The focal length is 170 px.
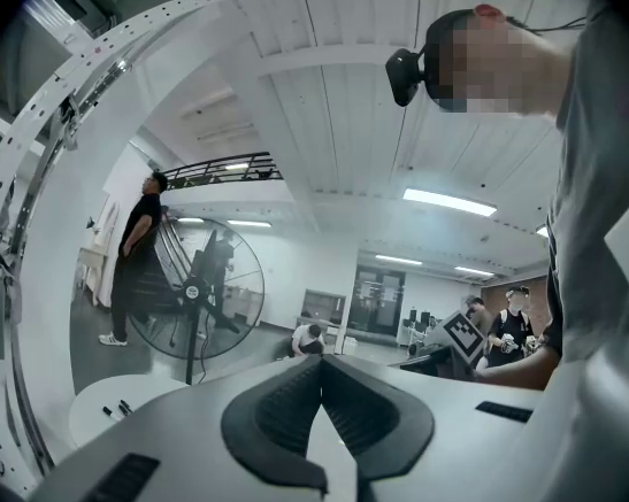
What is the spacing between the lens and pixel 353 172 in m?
2.267

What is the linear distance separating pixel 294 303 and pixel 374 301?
2.451 metres

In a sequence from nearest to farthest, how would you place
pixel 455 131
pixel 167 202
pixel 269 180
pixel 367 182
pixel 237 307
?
pixel 237 307, pixel 455 131, pixel 367 182, pixel 269 180, pixel 167 202

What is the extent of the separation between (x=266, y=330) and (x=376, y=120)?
3864mm

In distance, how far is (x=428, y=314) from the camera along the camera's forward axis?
3424 mm

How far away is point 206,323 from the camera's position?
32.91 inches

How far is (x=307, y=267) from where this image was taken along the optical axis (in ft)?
12.200

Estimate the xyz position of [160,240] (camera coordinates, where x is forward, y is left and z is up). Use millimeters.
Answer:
(721, 790, 68)

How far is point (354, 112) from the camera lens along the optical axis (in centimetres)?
141.7

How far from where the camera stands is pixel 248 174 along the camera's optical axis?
11.667 feet

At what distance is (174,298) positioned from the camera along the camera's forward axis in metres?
0.737

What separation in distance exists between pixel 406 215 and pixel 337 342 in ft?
8.782

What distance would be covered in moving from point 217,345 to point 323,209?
2771 mm

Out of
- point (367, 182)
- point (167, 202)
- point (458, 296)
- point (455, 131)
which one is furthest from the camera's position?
point (458, 296)

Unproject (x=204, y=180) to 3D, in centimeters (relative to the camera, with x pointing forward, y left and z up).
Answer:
(392.7, 284.0, 185.6)

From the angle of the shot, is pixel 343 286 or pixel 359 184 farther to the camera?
pixel 343 286

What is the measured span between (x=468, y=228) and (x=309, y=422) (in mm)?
3883

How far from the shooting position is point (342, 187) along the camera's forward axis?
264.4cm

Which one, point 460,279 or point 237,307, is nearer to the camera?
point 237,307

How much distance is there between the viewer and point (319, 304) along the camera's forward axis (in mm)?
3469

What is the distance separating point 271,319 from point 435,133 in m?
4.026

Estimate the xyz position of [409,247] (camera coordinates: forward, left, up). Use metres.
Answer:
(4.129, -2.459, 0.117)

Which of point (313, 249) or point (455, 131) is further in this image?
point (313, 249)
